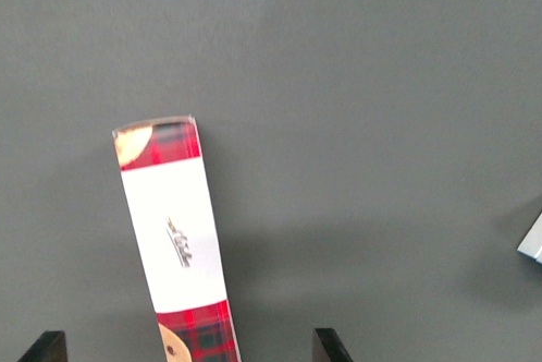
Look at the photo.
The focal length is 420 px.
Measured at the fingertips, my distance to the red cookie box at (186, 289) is 5.6 centimetres.
